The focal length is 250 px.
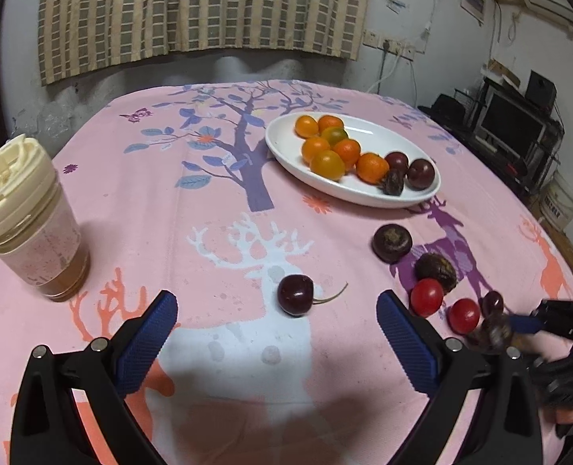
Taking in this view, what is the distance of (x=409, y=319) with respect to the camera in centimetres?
8.3

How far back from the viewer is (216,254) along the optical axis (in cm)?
19.8

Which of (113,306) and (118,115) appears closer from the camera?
(113,306)

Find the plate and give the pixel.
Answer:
(280, 148)

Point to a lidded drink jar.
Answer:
[26, 222]

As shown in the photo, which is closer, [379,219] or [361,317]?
[361,317]

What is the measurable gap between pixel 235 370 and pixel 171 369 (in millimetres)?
42

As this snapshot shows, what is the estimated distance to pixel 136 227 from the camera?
20.0 cm

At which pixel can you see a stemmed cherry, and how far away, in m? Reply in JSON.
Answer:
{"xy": [296, 295], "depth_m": 0.162}

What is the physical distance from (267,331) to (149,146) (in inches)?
11.92

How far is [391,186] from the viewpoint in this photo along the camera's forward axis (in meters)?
0.26

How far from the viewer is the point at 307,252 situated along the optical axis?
0.696ft

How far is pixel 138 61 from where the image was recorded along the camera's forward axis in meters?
0.69

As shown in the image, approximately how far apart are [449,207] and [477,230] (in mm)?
55

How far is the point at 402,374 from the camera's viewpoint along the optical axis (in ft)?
0.47

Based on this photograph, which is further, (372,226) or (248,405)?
(372,226)

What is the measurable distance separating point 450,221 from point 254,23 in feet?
3.04

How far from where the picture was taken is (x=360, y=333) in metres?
0.17

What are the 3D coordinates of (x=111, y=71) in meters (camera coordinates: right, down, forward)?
(-0.738, -0.683, 0.671)

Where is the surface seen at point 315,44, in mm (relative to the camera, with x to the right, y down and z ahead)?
(118, -715, 731)
